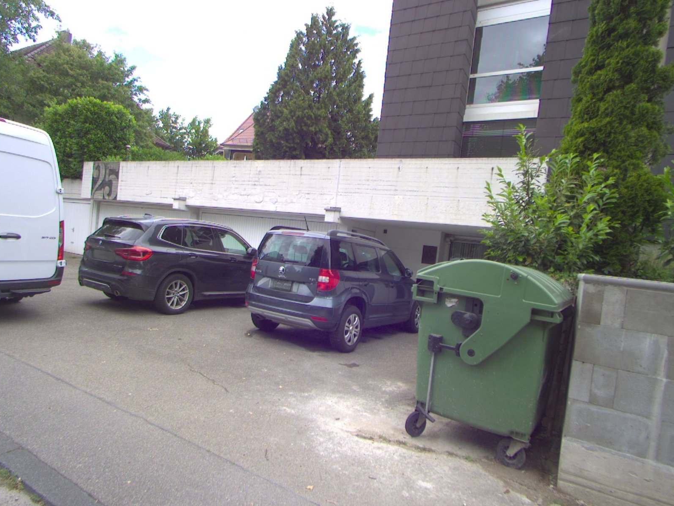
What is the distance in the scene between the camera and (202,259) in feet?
24.9

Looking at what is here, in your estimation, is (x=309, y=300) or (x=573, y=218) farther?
(x=309, y=300)

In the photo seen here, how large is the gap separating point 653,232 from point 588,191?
0.78 metres

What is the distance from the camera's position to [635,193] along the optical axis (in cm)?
427

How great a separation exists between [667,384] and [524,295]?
0.93 metres

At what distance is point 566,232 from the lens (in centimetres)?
410

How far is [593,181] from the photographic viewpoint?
4.33 m

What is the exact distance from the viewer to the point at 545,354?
2.90 m

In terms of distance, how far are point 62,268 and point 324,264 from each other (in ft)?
12.6

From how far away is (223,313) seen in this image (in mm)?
7861

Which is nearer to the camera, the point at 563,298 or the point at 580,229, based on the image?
the point at 563,298

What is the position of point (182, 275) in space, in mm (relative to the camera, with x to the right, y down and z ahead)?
(-2726, 391, 7216)

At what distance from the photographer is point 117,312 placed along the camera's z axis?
6816mm

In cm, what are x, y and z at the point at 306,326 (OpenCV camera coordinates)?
(-42, 96, 561)

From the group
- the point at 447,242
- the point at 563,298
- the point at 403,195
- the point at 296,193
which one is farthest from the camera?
the point at 447,242

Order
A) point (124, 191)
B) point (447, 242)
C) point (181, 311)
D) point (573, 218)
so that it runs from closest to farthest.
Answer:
1. point (573, 218)
2. point (181, 311)
3. point (447, 242)
4. point (124, 191)

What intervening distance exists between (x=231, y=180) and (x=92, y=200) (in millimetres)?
7650

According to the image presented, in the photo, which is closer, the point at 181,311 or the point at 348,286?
the point at 348,286

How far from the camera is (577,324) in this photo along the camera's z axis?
11.2 ft

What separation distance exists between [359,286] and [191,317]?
3.15m

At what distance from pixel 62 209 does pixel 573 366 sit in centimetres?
654

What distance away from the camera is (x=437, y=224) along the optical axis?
29.0 ft

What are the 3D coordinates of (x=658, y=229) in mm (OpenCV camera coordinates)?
(3208, -221, 4311)
